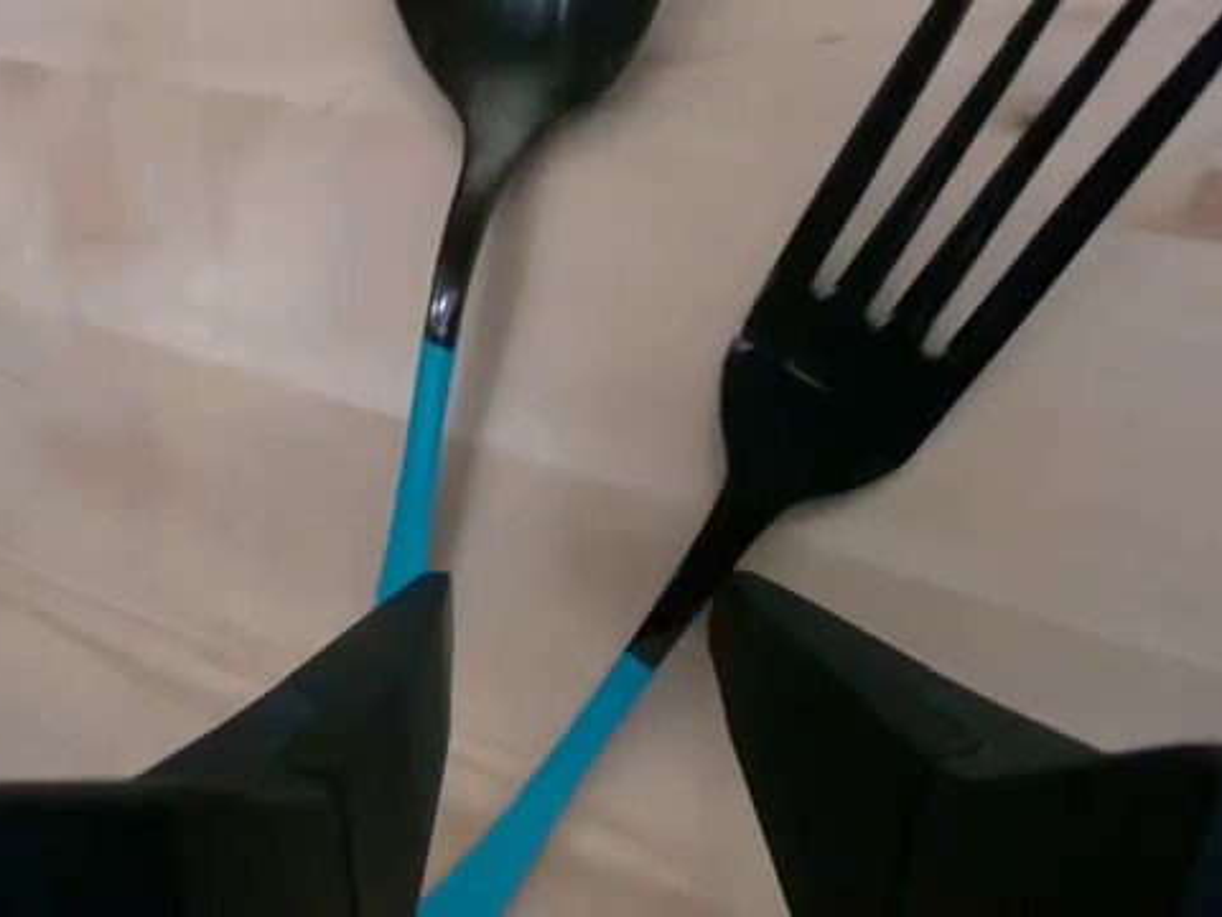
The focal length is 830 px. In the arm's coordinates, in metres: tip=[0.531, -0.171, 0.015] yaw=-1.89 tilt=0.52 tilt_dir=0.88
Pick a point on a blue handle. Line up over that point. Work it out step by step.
Blue handle: at (406, 548)
Where the gripper would land: (590, 594)
Error right in the image ~ -0.025 m
Error up in the image ~ 0.005 m
Image right, in the arm's axes = (cos(yaw), sin(yaw)) = (cos(-1.89), sin(-1.89)) = (-0.314, -0.949)
Image up, in the arm's axes = (-sin(yaw), cos(yaw)) = (0.949, -0.314)
Move = error right * image right + error up * image up = -0.025 * (-0.314, -0.949) + 0.005 * (0.949, -0.314) = (0.013, 0.022) m
Goal = tip + move = (0.531, -0.171) + (0.013, 0.022) = (0.544, -0.149) m
Distance to move = sqrt(0.013**2 + 0.022**2) = 0.026 m
Already lined up (within 0.02 m)? 0.026 >= 0.02, so no
